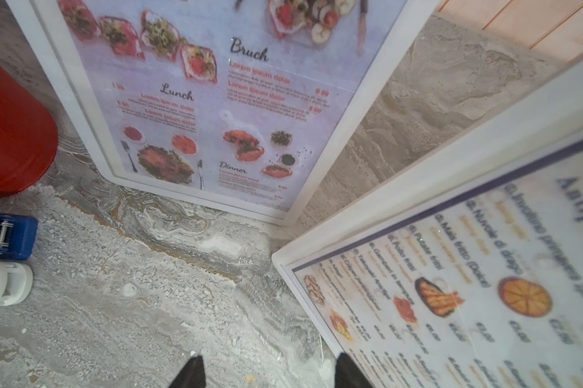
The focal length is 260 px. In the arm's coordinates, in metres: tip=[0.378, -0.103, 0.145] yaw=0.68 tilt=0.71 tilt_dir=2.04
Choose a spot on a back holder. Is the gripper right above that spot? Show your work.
Back holder: at (73, 101)
Going straight down, the gripper lands at: (241, 318)
Gap right in the image ≈ -0.106 m
Gap up in the image ≈ 0.123 m
Image right, in the arm's axes = (cos(yaw), sin(yaw)) = (cos(0.68), sin(0.68)) = (0.778, 0.629)
Image up, in the arm's axes = (-sin(yaw), cos(yaw)) = (-0.629, 0.778)
Move = gap right × image right + gap up × image up = -0.106 × (0.778, 0.629) + 0.123 × (-0.629, 0.778) = (-0.160, 0.029) m
Goal = tip + move = (0.378, -0.103) + (-0.160, 0.029) = (0.218, -0.074) m
Distance to move = √((-0.160)² + 0.029²) = 0.163 m
Lined up (within 0.02 m)? 0.163 ≥ 0.02, so no
